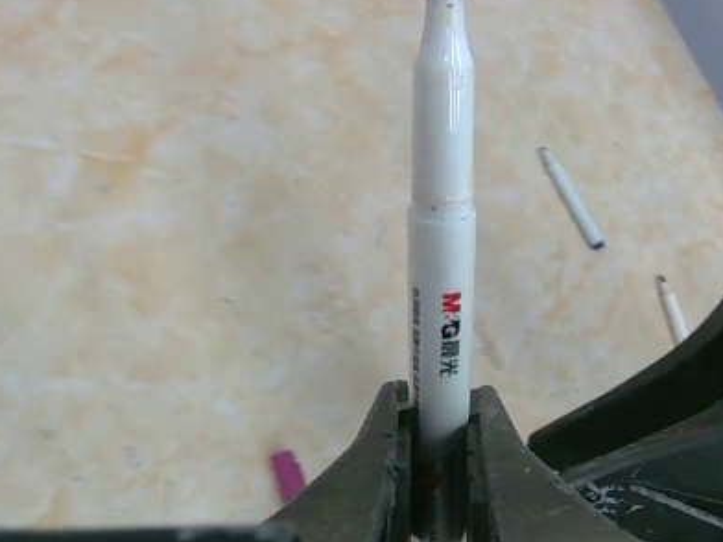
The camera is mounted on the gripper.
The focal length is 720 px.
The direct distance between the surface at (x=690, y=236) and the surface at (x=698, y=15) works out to 10 inches.
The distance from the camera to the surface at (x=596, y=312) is 20 inches.
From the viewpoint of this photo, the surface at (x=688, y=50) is 28 inches away.
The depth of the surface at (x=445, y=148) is 4 inches.
